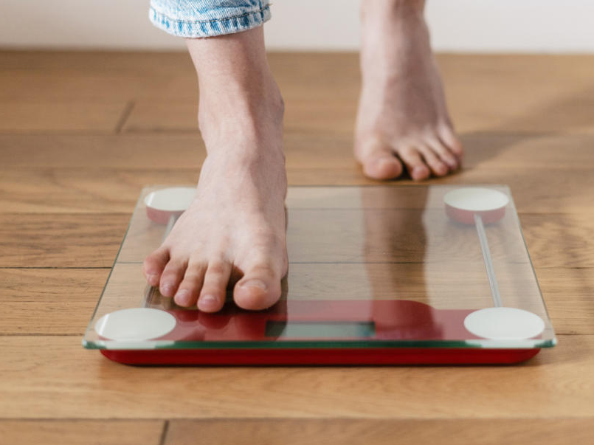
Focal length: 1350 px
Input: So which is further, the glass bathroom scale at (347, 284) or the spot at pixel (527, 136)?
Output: That's the spot at pixel (527, 136).
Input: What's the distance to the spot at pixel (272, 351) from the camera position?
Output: Its depth is about 86.8 centimetres.
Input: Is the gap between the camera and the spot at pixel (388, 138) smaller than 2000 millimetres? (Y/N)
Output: Y
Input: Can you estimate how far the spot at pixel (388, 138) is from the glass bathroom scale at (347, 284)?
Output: Around 26.2 centimetres, point to point.
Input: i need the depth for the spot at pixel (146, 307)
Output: I'd say 90.1 centimetres.
